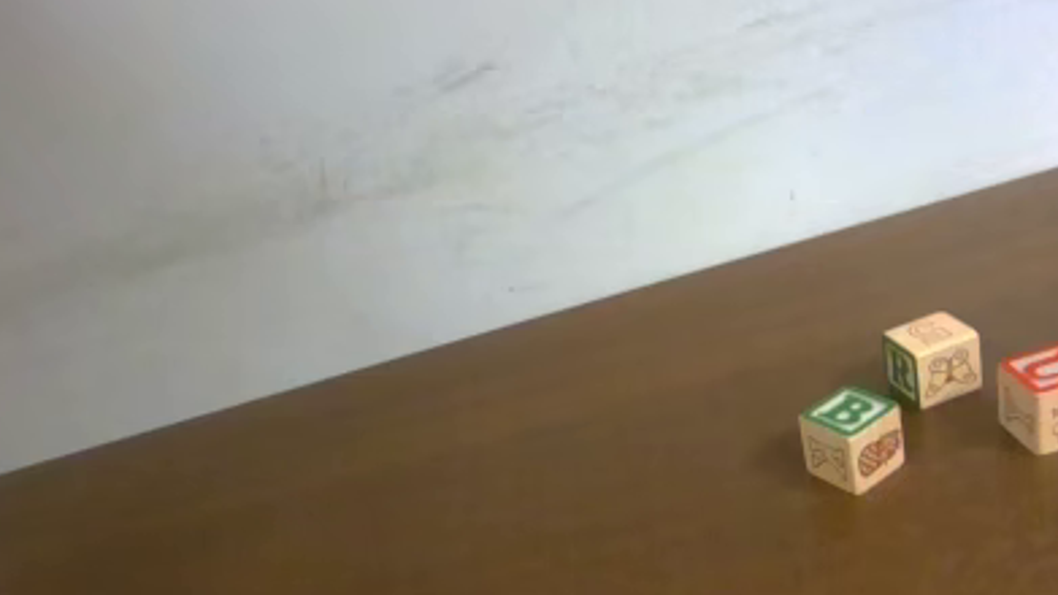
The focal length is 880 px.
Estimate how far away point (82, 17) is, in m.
0.534
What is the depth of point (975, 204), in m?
0.570
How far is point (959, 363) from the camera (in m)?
0.395
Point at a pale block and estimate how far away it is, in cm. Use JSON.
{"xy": [853, 425], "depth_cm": 36.1}
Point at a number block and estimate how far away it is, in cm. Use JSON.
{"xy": [932, 347], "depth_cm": 39.2}
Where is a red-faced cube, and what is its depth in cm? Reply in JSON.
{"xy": [1051, 382], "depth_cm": 34.5}
